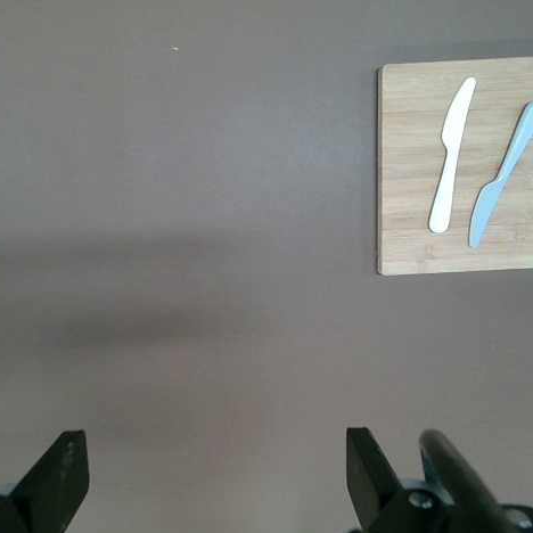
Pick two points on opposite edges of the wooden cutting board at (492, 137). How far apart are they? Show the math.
Actual size ≈ 23.7 cm
Endpoints: (492, 59), (492, 269)
Size in pixels = 269 - 59 = 210 px
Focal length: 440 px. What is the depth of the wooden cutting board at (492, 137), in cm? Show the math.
Depth = focal length · actual size / size in pixels = 440 · 23.7 / 210 = 49.7 cm
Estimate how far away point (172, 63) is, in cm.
49.0
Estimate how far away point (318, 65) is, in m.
0.492
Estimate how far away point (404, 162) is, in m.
0.501
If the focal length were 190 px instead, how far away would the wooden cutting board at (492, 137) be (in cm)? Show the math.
Depth = focal length · actual size / size in pixels = 190 · 23.7 / 210 = 21.4 cm
